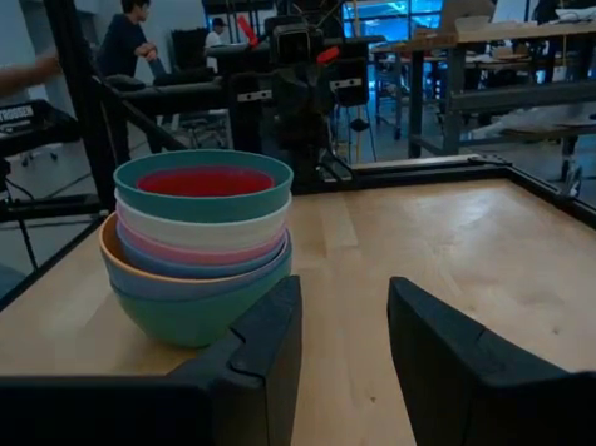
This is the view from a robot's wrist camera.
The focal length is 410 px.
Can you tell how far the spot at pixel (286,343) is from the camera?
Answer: 3.0 inches.
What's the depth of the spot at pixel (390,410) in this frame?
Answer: 11.2 inches.
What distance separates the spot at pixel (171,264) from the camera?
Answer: 12.1 inches.
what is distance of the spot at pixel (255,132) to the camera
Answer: 41.8 inches.
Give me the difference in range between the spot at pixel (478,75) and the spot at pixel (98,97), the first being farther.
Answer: 105.7 inches.
